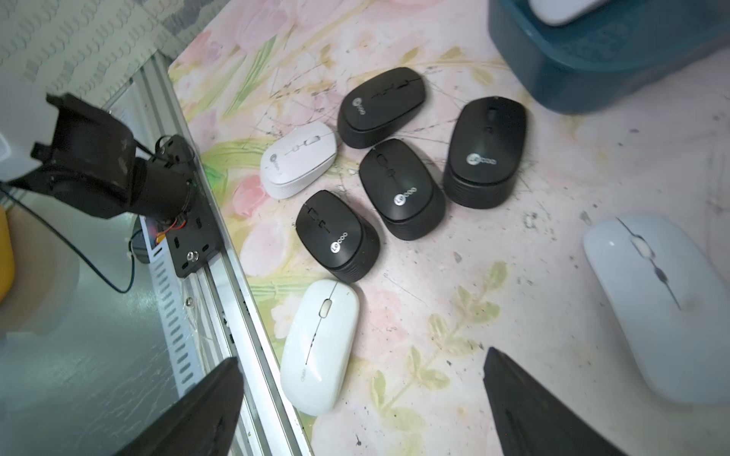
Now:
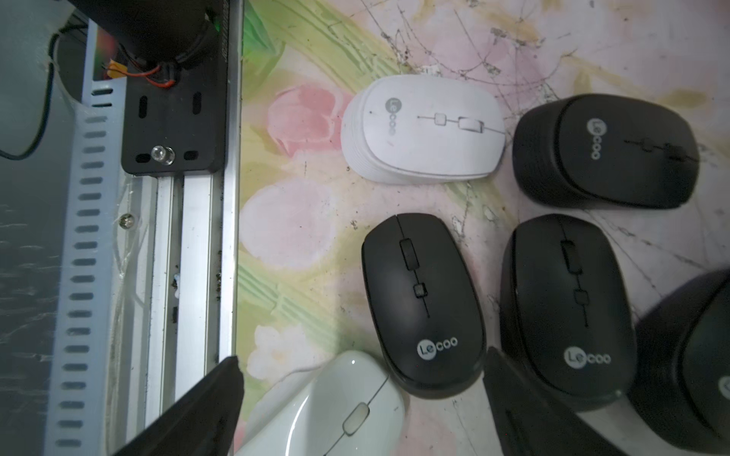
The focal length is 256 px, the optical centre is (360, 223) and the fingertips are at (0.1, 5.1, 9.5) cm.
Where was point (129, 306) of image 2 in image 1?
[205, 343]
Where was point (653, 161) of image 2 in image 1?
[393, 94]
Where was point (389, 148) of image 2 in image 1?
[281, 176]
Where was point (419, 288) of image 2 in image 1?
[321, 224]
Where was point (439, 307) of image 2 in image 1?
[333, 225]
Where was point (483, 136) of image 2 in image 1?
[321, 140]
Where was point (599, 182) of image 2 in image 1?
[377, 119]
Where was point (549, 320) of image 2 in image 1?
[382, 192]
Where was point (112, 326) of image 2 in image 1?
[201, 358]
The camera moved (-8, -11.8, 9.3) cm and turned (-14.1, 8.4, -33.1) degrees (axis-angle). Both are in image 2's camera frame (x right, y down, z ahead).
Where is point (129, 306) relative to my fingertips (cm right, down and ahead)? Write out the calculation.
In image 1: (205, 343)
Lens distortion: small
With the camera's turn undone = (205, 343) rotated by (14.1, -8.4, 33.1) degrees = (130, 166)
Shift in y = 166 - 306 = -140 px
Pixels from centre = 166 - 223 = -57 px
Depth = (focal length × move down - pixels from centre × move ahead) / shift = (256 × (-11.8) - (-57) × 9.3) / (-140) = (-3020.8 - (-530.1)) / (-140) = -2490.7 / (-140) = 17.8 cm
Right of the camera ≈ -16.1 cm
Down from the camera ≈ 5.4 cm
From the fingertips = (right, down, depth) - fingertips = (-16.1, 5.4, 17.8) - (0.1, 5.1, 9.5) = (-16.2, 0.3, 8.3) cm
Would the fingertips close on that exact spot? no
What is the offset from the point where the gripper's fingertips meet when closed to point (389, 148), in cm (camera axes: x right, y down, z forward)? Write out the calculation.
In image 1: (281, 176)
Lens distortion: small
With the camera's turn undone = (281, 176) rotated by (14.1, -8.4, 33.1) degrees = (294, 51)
Shift in y = 51 - 148 = -97 px
Pixels from centre = 51 - 223 = -172 px
Depth = (focal length × move down - pixels from centre × move ahead) / shift = (256 × (-11.8) - (-172) × 9.3) / (-97) = (-3020.8 - (-1599.6)) / (-97) = -1421.2 / (-97) = 14.7 cm
Right of the camera ≈ 1.6 cm
Down from the camera ≈ -4.0 cm
From the fingertips = (right, down, depth) - fingertips = (1.6, -4.0, 14.7) - (0.1, 5.1, 9.5) = (1.5, -9.1, 5.2) cm
Would the fingertips close on that exact spot? no
